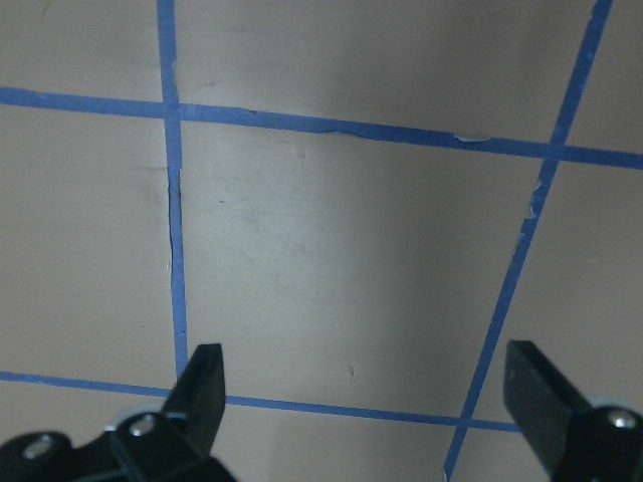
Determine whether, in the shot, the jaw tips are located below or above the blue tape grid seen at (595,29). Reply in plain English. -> The jaw tips appear below the blue tape grid seen at (595,29) in the shot.
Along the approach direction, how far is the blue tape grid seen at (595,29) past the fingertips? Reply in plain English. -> 13.6 cm along the approach axis.
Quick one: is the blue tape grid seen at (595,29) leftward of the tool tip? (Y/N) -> N
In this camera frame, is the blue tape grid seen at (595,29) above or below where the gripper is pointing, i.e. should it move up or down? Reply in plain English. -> Move up in the image.
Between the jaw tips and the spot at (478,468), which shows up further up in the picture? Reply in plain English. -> In the picture, the jaw tips appear further up.
